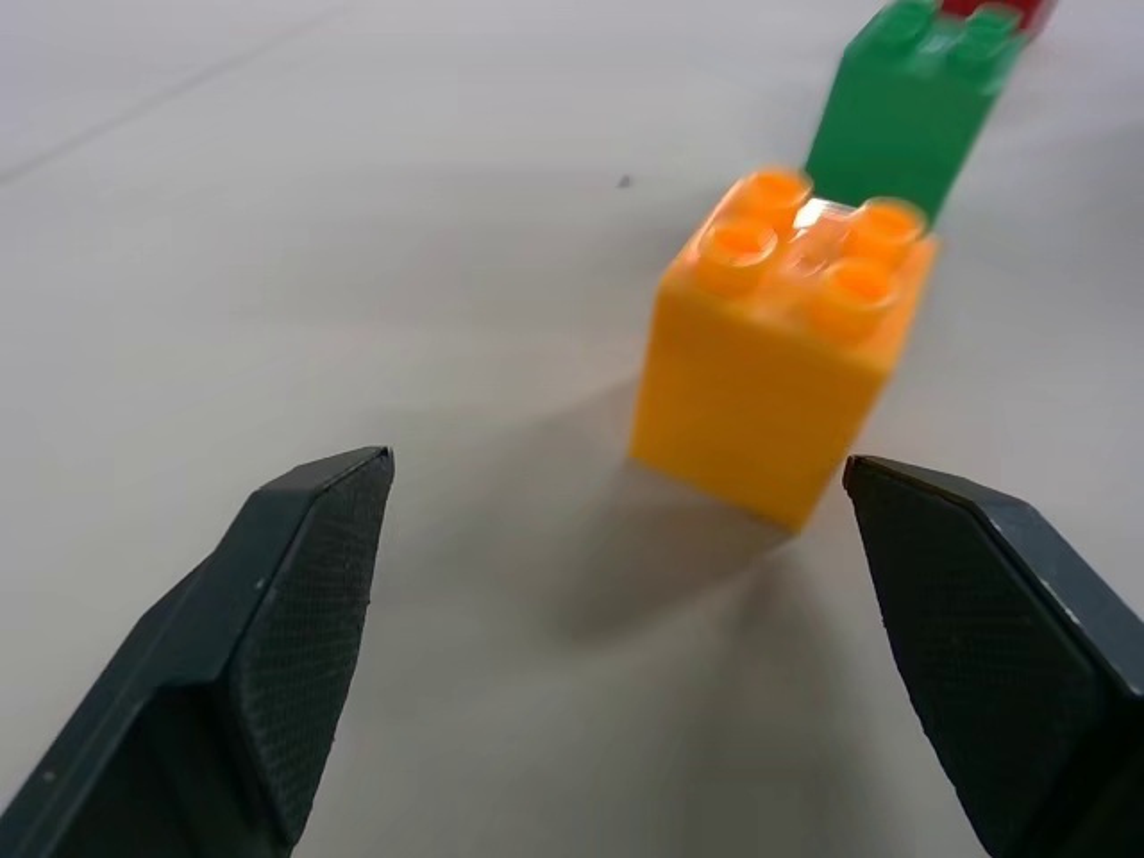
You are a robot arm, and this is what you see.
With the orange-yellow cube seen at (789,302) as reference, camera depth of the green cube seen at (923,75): farther.
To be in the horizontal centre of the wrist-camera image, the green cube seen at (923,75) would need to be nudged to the left.
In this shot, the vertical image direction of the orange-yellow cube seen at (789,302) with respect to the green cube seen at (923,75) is down.
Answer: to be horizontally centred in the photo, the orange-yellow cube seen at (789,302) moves left.
